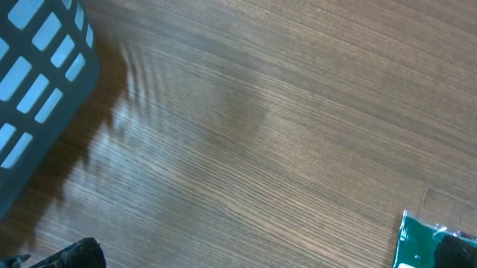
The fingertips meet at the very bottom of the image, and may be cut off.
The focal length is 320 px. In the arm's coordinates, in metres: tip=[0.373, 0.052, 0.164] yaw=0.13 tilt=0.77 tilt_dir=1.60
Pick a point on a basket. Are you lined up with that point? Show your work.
Basket: pixel (4, 92)
Going straight down, the gripper lands at: (248, 247)
Error right in the picture ~ -0.144 m
Error up in the picture ~ 0.083 m
Picture right, in the arm's axes = (cos(yaw), sin(yaw)) = (cos(0.13), sin(0.13)) = (0.992, 0.130)
Picture up, in the arm's axes = (-sin(yaw), cos(yaw)) = (-0.130, 0.992)
Move = error right * picture right + error up * picture up = -0.144 * (0.992, 0.130) + 0.083 * (-0.130, 0.992) = (-0.154, 0.064) m
Goal = tip + move = (0.373, 0.052) + (-0.154, 0.064) = (0.219, 0.116) m
Distance to move = sqrt((-0.154)**2 + 0.064**2) = 0.167 m
Lined up (within 0.02 m)? 0.167 >= 0.02, so no
